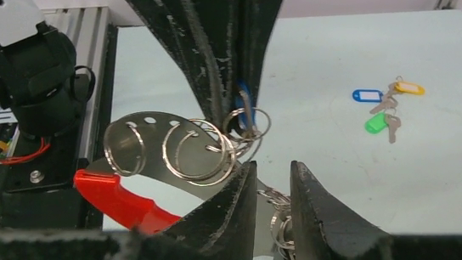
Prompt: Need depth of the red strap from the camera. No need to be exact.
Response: Roughly 164 mm

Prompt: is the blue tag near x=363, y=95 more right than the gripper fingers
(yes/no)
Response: Yes

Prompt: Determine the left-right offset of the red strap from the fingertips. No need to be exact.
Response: Left: 77 mm

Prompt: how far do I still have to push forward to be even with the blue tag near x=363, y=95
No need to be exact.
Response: Roughly 313 mm

